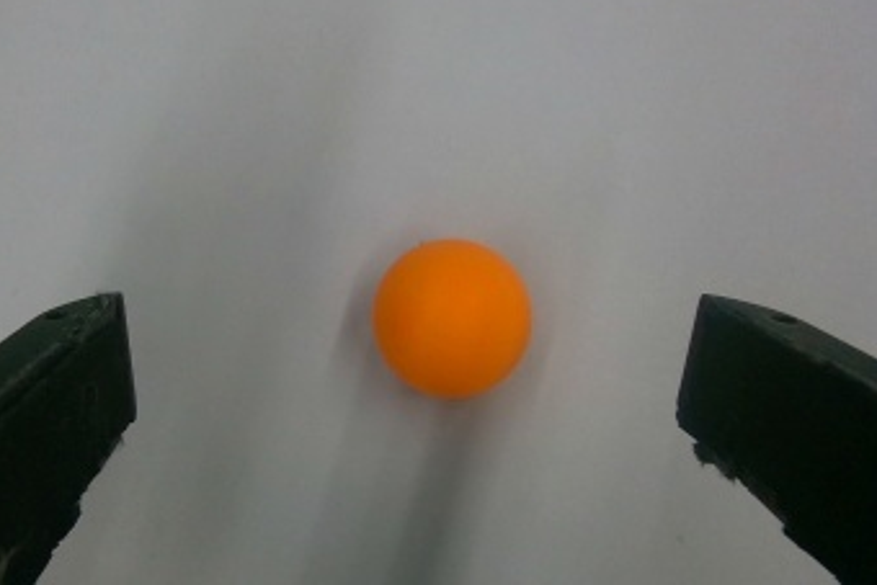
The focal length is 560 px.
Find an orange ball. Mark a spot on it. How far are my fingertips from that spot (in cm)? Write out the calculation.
Where the fingertips would meet: pixel (403, 313), depth ≈ 11.4 cm
Orange ball: pixel (452, 305), depth ≈ 13.5 cm
Forward = object depth − fingertip depth = 13.5 − 11.4 = 2.1 cm
Right of the fingertips ≈ 1.4 cm
Down from the fingertips ≈ 0.0 cm
Total distance = √(forward² + right² + down²) = √(2.1² + 1.4² + 0.0²) = 2.5 cm
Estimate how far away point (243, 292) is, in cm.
18.6
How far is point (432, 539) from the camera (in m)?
0.163
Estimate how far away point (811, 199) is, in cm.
16.1
